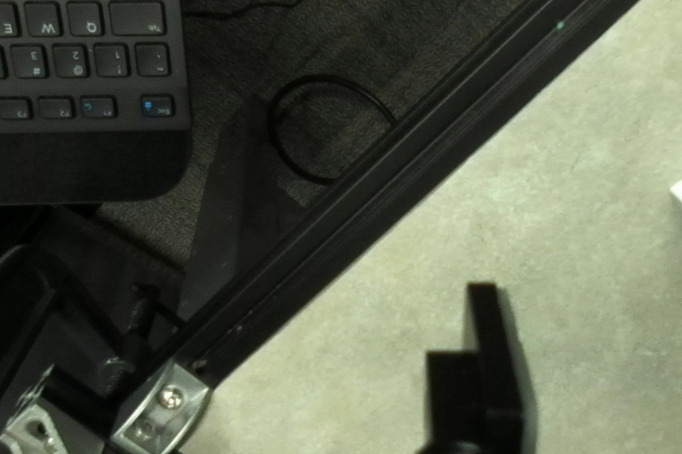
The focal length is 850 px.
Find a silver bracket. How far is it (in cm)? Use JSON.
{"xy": [162, 408], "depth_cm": 31.1}
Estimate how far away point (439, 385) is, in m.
0.13
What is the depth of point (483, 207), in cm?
28.4
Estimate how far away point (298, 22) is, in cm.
119.2
